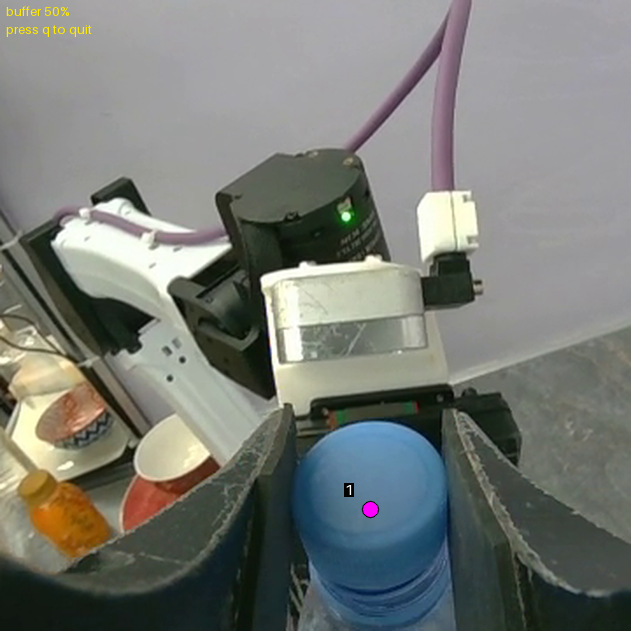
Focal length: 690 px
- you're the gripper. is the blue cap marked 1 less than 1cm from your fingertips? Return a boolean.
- false
